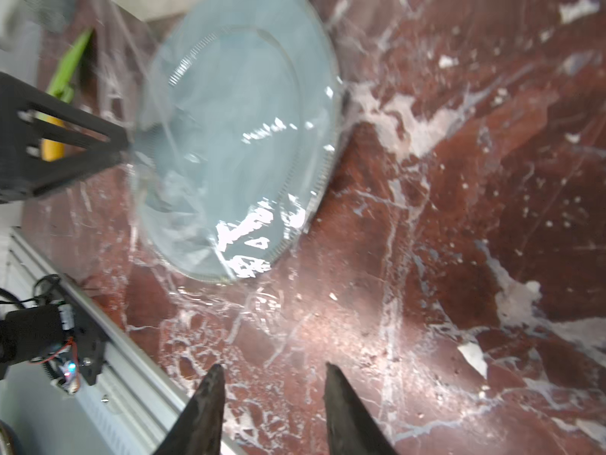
Prompt: Let me know whether the spot at pixel <207, 421> is farther from the camera than 13 centimeters. Yes or no?
Response: No.

Prompt: Quick sanity check: the spot at pixel <170, 96> more than 40 centimeters out from the camera? Yes or no?
Response: No.

Prompt: Check whether the spot at pixel <477, 209> lies at a greater depth than the spot at pixel <126, 349>. Yes or no?
Response: No.

Prompt: Is the spot at pixel <393, 43> nearer to the point the photo was taken from than the spot at pixel <97, 380>? Yes or no?
Response: Yes.

Prompt: If I'm looking through this camera, how far away is the spot at pixel <77, 96>?
Response: It's about 34.5 centimeters away.

Prompt: What is the distance between the spot at pixel <170, 96> and the spot at pixel <393, 43>, measured point to point?
Response: Looks like 19.3 centimeters.

